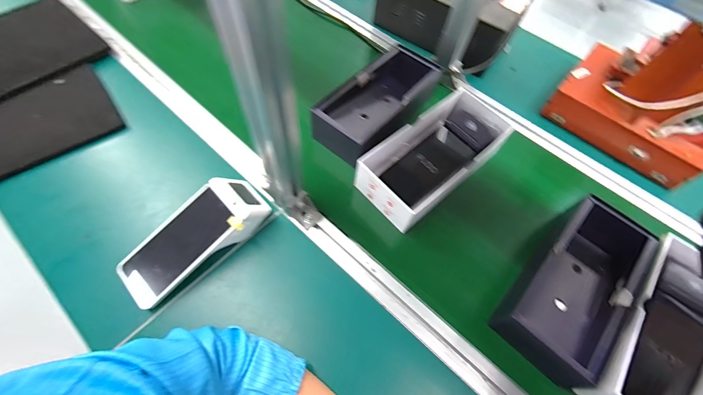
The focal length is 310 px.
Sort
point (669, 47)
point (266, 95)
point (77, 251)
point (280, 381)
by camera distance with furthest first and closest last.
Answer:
point (669, 47)
point (77, 251)
point (280, 381)
point (266, 95)

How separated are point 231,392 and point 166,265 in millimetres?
204

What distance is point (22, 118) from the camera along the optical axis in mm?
537

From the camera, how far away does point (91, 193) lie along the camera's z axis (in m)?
0.493

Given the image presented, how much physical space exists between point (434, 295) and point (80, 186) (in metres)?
0.585

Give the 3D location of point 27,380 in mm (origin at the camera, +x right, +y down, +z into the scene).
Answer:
(-203, 115, 196)

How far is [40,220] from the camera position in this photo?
1.535ft

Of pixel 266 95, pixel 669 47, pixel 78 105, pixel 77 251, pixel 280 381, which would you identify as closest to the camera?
pixel 266 95

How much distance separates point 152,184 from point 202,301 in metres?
0.218

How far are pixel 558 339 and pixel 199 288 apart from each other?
18.73 inches

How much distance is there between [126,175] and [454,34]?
2.064 feet

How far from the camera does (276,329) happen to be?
42.2cm

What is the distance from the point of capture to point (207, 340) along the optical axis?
316 millimetres

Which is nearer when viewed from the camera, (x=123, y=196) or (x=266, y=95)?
(x=266, y=95)

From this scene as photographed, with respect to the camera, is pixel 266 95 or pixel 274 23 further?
pixel 266 95

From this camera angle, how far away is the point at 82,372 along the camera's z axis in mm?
212

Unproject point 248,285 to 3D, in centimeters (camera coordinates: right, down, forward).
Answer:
(-14.7, 12.6, 44.6)

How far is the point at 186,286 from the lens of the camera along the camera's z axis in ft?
1.422

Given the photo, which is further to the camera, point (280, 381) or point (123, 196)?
point (123, 196)

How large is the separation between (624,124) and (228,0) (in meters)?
0.687

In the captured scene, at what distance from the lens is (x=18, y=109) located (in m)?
0.542

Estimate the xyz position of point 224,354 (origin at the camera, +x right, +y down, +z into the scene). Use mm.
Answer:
(-130, 161, 319)

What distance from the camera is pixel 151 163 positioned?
52.5 centimetres
